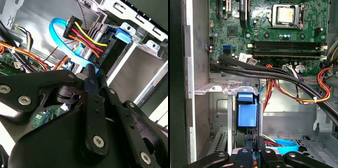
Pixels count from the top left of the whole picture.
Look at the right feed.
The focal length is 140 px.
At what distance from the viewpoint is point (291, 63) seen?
28.0 cm

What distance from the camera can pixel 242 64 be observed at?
22.3cm

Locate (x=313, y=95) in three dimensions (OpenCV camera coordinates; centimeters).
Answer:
(9.8, 1.8, 23.3)

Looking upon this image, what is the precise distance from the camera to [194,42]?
21.4cm

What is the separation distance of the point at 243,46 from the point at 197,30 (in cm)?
9.7

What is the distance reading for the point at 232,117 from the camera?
0.167 m

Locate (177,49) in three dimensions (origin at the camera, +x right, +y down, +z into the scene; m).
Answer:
(-0.076, -0.034, 0.133)

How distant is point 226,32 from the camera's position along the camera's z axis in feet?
0.933

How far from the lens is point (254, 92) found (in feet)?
0.525

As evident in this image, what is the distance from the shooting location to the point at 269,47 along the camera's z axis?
0.287 m

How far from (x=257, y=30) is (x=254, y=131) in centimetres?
20.7

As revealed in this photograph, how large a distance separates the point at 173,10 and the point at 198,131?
7.04 inches

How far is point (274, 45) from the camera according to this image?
0.289 metres

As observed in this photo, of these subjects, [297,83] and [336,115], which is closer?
[336,115]

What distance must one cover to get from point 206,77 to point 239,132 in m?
0.157

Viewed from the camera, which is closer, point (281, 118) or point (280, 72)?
point (280, 72)

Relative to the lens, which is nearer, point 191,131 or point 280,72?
point 191,131
